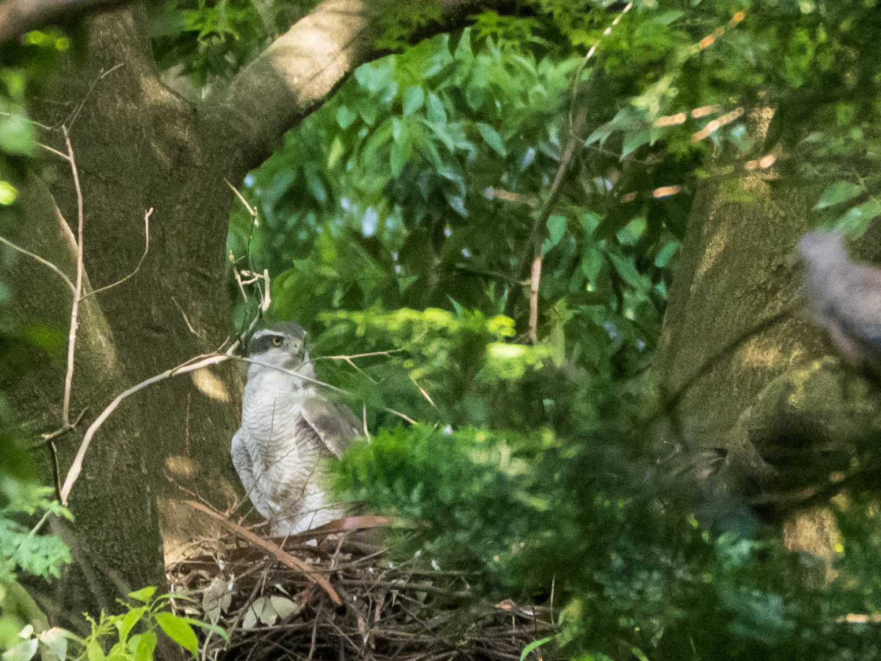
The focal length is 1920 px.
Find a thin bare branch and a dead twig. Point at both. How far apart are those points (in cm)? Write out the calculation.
Thin bare branch: pixel (76, 283), depth ≈ 325.5 cm
Dead twig: pixel (117, 403), depth ≈ 315.0 cm
Gap across the image ≈ 22.3 cm
Depth gap = 325.5 - 315.0 = 10.5 cm
Distance = sqrt(gap across the image^2 + depth gap^2) = sqrt(22.3^2 + 10.5^2) = 24.6 cm
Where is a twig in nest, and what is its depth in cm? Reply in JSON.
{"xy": [270, 550], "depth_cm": 388.3}
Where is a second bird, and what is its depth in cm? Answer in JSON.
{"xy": [873, 308], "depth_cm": 236.2}
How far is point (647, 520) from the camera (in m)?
2.23
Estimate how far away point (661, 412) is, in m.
2.28
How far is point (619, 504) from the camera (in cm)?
223.0
